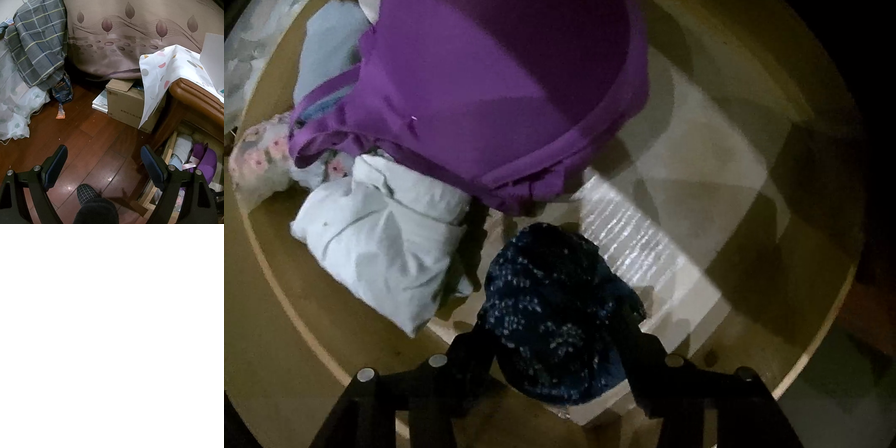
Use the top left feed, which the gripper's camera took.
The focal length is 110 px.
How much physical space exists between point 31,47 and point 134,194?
990 millimetres

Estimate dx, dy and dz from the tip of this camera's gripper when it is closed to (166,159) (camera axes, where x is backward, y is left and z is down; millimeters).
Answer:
(-82, -139, 68)

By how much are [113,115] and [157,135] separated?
419 millimetres

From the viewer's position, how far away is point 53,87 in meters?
0.678

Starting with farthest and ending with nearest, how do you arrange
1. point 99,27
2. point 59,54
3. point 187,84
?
point 59,54 > point 99,27 > point 187,84

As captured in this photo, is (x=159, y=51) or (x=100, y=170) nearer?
(x=159, y=51)

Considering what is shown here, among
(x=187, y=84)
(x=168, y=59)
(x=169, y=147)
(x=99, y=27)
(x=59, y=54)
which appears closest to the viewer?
(x=187, y=84)

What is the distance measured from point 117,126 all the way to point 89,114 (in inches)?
8.39

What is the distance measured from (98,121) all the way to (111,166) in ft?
1.012

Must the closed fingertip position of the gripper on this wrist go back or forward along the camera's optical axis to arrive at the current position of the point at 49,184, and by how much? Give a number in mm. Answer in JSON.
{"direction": "back", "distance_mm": 72}

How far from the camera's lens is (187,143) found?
24.9 cm

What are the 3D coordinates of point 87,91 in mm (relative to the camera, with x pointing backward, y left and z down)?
(-907, 215, -179)

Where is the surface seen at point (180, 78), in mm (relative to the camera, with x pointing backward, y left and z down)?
(-144, -115, -57)

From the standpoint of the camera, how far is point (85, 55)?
626mm

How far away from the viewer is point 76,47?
0.615 metres

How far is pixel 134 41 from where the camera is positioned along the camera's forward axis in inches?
17.46

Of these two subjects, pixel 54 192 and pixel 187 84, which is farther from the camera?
pixel 54 192

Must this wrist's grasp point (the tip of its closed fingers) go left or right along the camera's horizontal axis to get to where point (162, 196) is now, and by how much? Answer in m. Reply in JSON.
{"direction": "right", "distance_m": 0.042}

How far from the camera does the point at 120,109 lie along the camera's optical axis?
0.608m

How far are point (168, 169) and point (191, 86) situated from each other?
133mm

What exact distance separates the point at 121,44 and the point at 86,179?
28.86 inches

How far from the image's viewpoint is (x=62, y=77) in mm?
629

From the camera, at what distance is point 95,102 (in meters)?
0.750

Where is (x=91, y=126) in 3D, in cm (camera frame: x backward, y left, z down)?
(-67.1, 13.1, 9.4)

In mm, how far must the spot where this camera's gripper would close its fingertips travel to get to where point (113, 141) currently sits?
491

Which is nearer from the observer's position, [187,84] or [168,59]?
[187,84]

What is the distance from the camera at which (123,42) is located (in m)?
0.477
